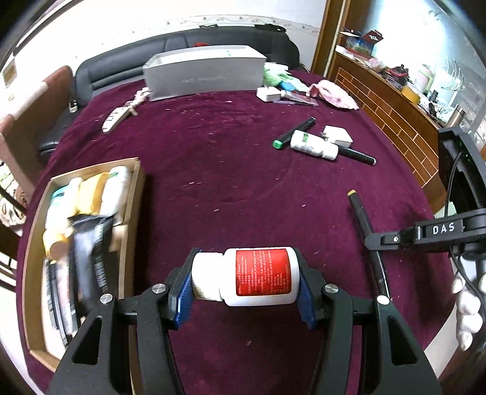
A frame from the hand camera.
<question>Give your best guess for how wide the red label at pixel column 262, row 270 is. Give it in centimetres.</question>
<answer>About 2.7 cm.</answer>
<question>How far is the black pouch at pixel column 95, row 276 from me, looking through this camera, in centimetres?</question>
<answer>I'd estimate 13.0 cm.</answer>
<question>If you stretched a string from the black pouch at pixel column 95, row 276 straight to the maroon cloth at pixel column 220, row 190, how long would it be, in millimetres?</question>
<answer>Somewhere around 187 mm.</answer>
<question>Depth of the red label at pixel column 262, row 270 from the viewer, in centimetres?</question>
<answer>The depth is 8.8 cm.</answer>
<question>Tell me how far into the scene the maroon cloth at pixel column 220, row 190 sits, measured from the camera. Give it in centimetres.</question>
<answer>24.7 cm or so.</answer>
